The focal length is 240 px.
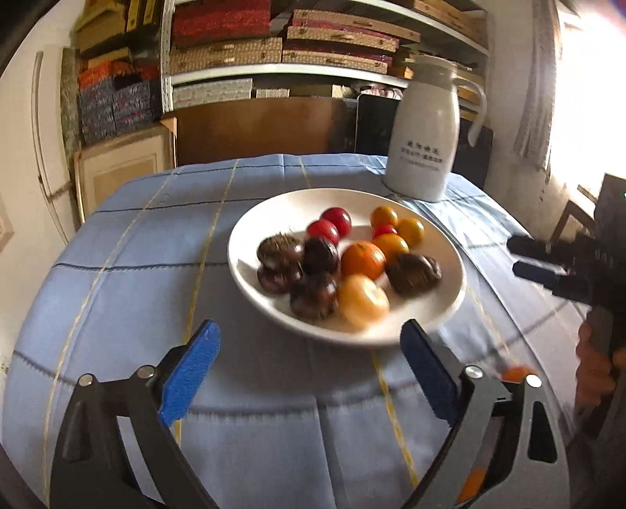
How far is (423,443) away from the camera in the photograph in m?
0.121

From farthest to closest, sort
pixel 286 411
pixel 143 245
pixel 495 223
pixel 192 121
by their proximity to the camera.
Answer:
pixel 192 121, pixel 495 223, pixel 143 245, pixel 286 411

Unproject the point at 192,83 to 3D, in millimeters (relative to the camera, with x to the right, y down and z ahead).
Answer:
(-565, -841, 827)

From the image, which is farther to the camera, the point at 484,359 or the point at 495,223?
the point at 495,223

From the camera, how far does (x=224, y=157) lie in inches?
40.57

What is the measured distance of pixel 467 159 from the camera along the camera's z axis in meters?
1.208

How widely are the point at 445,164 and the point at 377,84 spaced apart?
97.9 centimetres

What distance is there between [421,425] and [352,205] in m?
0.295

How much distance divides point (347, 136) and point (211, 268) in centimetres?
109.6

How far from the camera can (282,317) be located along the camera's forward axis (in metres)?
0.166

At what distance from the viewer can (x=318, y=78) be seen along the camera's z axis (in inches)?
38.47

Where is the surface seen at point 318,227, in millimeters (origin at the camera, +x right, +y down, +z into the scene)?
(9, -32, 251)

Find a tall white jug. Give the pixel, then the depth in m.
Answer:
(424, 133), 0.361 m

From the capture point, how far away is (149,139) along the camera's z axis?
836mm

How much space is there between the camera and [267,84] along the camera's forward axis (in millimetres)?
950

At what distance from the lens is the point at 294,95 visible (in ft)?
3.337

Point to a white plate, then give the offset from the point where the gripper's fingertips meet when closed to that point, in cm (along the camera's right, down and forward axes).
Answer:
(269, 203), offset (-5.2, -10.6, 17.6)

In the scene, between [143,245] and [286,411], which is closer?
[286,411]

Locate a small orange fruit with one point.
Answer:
(517, 371)

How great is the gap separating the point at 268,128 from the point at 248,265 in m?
1.004
